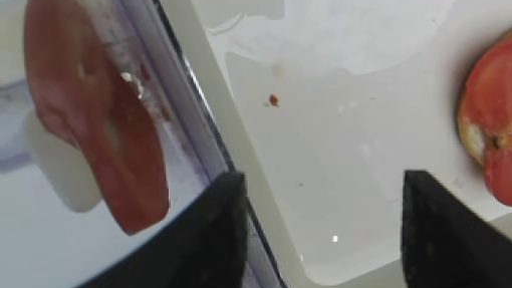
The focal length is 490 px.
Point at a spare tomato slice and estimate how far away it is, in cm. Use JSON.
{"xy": [96, 132], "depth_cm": 15.2}
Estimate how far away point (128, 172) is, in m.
0.16
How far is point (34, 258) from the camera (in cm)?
22.9
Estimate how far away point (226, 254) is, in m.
0.10
